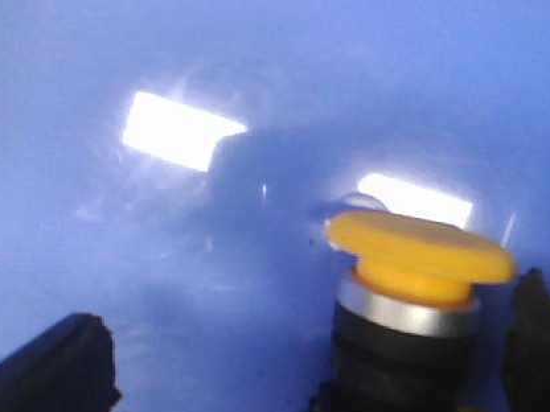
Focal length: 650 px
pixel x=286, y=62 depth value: 149 mm
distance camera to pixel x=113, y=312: 153 mm
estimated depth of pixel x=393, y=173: 149 mm
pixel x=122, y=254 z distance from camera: 153 mm
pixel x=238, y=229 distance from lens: 151 mm
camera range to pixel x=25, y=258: 154 mm
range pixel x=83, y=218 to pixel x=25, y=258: 16 mm
